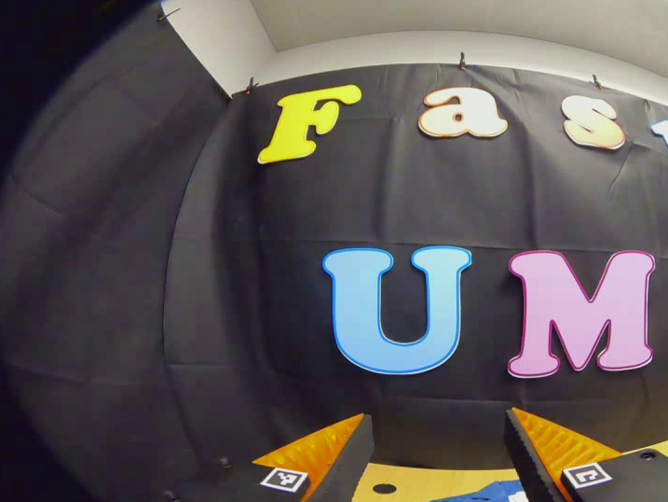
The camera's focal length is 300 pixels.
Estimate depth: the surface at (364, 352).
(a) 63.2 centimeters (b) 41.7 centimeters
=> a
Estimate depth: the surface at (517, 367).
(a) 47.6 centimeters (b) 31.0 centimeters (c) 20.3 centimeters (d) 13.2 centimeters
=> a
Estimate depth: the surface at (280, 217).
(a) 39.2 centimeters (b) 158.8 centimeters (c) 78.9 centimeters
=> c
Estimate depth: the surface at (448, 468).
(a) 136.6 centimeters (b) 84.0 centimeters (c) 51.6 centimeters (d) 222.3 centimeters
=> c
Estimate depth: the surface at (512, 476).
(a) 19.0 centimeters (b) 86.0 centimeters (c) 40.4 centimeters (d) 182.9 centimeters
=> c
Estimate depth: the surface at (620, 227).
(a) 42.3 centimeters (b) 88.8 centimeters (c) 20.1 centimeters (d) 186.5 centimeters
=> a
